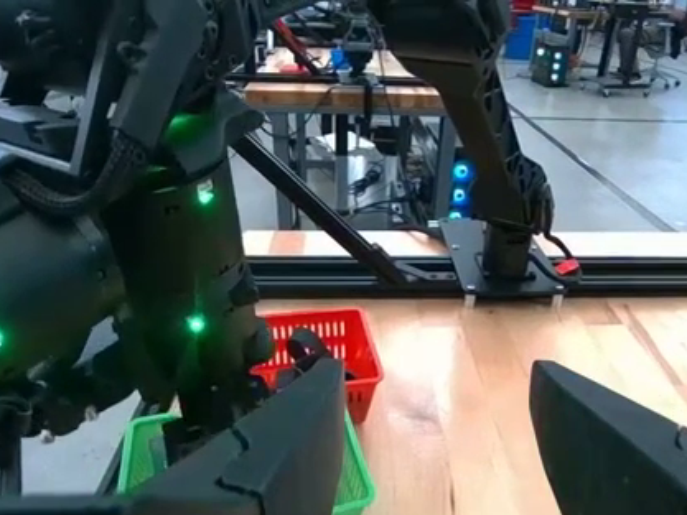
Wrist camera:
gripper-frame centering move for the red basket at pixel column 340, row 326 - 6.3 cm left, 15.5 cm down
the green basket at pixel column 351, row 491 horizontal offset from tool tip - 3.8 cm left
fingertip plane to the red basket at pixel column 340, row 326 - 37.5 cm
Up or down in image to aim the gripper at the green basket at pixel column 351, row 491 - down
